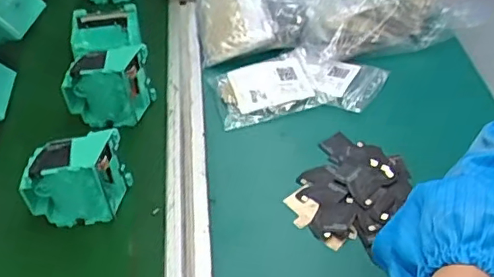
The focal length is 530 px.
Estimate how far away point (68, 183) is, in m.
0.43
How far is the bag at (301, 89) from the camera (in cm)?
55.9
